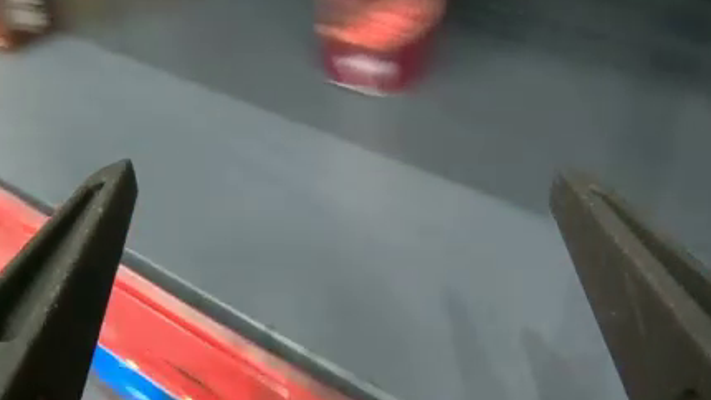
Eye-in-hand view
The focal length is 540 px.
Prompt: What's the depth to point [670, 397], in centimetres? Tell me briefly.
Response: The distance from the camera to point [670, 397] is 8.9 cm.

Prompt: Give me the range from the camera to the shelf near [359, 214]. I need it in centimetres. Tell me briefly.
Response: The shelf near [359, 214] has a depth from the camera of 27.4 cm.

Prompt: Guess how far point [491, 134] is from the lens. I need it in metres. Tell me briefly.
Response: The depth of point [491, 134] is 0.324 m.

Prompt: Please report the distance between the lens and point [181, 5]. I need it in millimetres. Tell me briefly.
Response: Along the camera's viewing axis, point [181, 5] is 419 mm out.

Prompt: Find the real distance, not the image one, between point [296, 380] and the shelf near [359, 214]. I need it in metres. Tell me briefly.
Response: A string stretched from point [296, 380] to the shelf near [359, 214] would measure 0.090 m.

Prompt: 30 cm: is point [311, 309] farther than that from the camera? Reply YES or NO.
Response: NO

